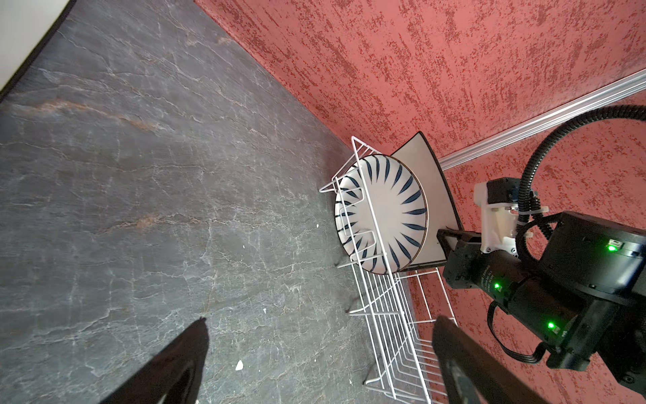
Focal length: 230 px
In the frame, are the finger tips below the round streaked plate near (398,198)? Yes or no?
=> Yes
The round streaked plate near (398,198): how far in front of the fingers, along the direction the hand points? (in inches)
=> Roughly 11.1 in
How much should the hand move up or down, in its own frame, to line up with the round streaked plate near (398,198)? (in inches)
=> Down 3.2 in
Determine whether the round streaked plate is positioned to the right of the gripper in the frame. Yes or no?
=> Yes
